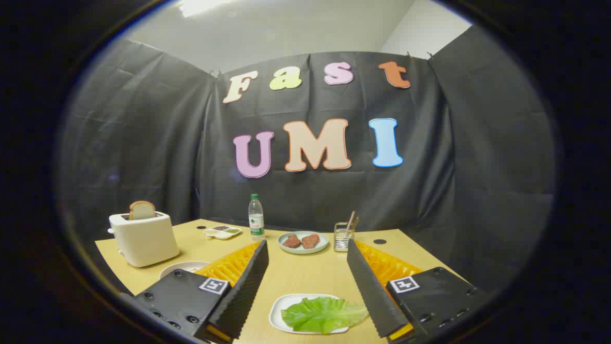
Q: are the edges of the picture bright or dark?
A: the edges are dark, with a black rounded border around the view.
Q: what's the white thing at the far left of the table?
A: it's a toaster with a slice of bread sticking out.
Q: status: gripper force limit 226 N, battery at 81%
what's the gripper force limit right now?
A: the gripper force limit is 226 N.
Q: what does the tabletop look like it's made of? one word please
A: wood
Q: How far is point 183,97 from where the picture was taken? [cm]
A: 96.7cm
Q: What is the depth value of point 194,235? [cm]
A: 68.0cm
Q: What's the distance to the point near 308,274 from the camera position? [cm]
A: 43.0cm
